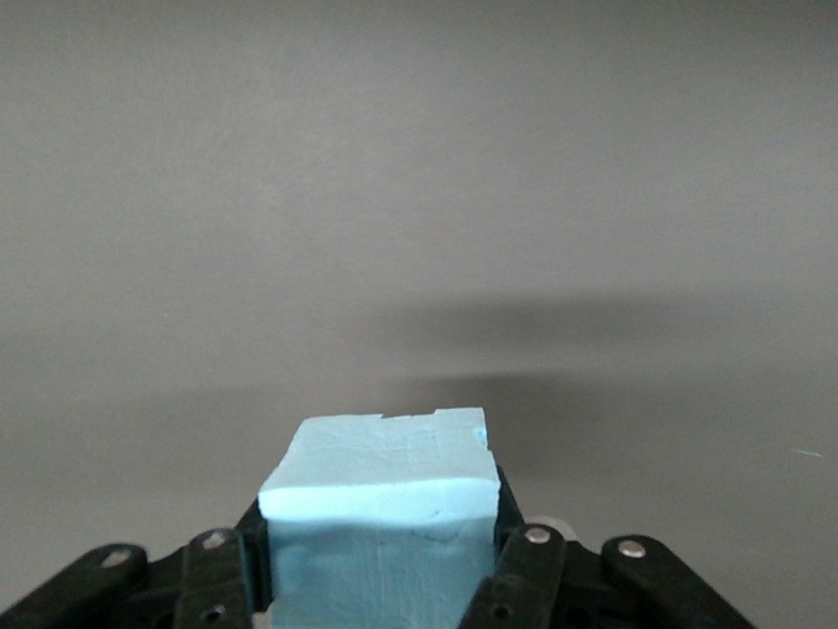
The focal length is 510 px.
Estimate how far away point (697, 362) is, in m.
0.32
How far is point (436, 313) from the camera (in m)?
0.31
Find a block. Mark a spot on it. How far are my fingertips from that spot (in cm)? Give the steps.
Where the fingertips would meet: at (391, 512), depth ≈ 16.4 cm
Block: at (380, 505), depth ≈ 12.1 cm
Ahead = object depth - fingertip depth = 12.1 - 16.4 = -4.3 cm
Right of the fingertips ≈ 0.0 cm
Down from the fingertips ≈ -1.8 cm
Distance = sqrt(ahead^2 + right^2 + down^2) = sqrt((-4.3)^2 + 0.0^2 + (-1.8)^2) = 4.7 cm
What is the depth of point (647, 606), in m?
0.09
